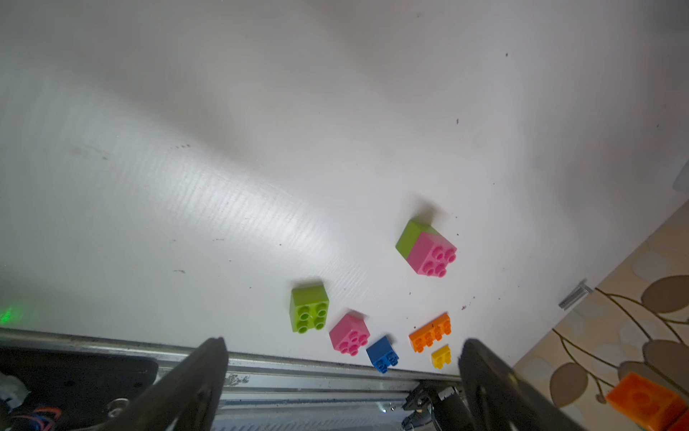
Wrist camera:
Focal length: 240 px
How far must I translate sideways so my jaws align with the blue brick near (384, 358)? Measure in mm. Leave out the unit. Positive means left.
-53
Please report the distance between the fingertips and the lime brick near (309, 302). Measure in mm. Leave out the unit.
122
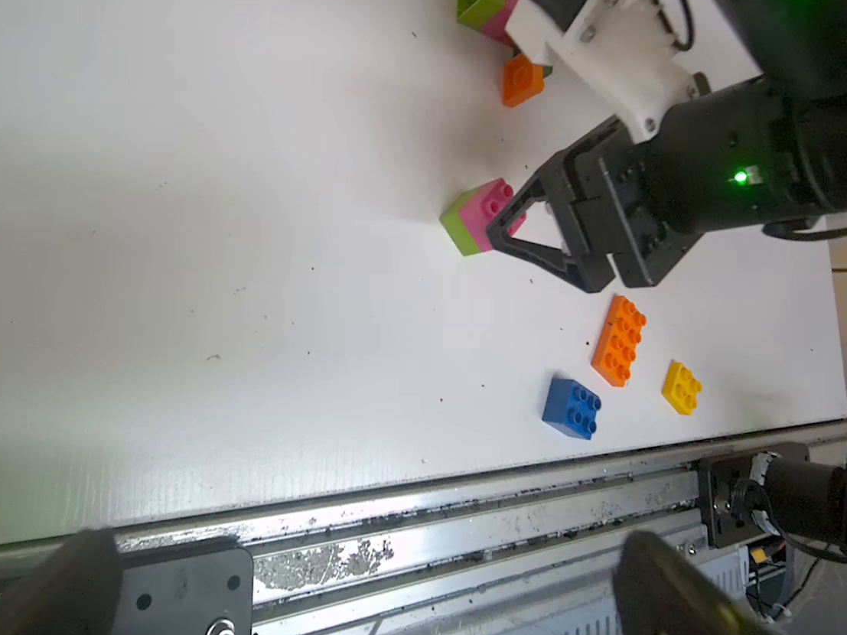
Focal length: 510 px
How far must I translate sideways so my jaws align with the small orange brick near (617, 343)? Measure in mm. Leave out the unit. Positive means left.
-200
Please report the distance between the fingertips and the blue brick near (571, 407). Measure in mm. Leave out the unit.
308
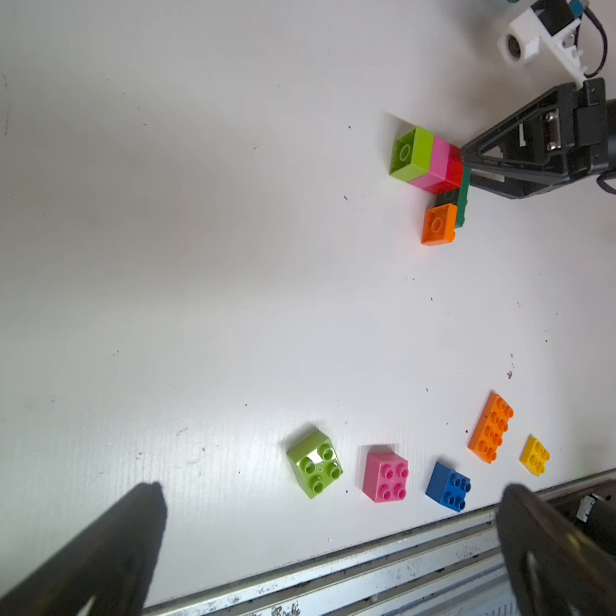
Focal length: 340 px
How far must I translate sideways so my jaws align with the blue brick near (447, 491)? Measure in mm. Leave out the unit. Count left as positive.
-111
Please report the distance between the fingertips and the small orange brick near (440, 216). Measure in mm. Leave out the unit.
275
